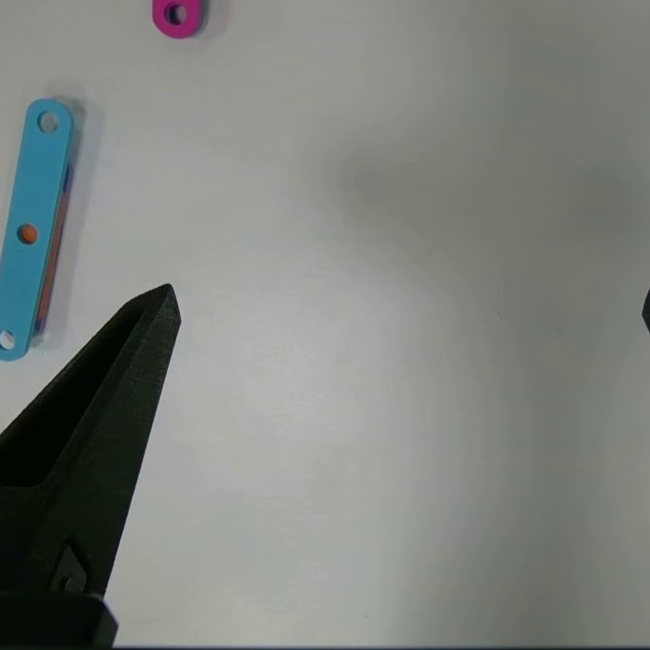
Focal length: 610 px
Considering only horizontal position, should the blue strip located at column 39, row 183 be moved right or left to be centred in the frame?
Answer: right
Quick one: the blue strip narrower than 0.37 in? Answer yes or no.
Answer: no
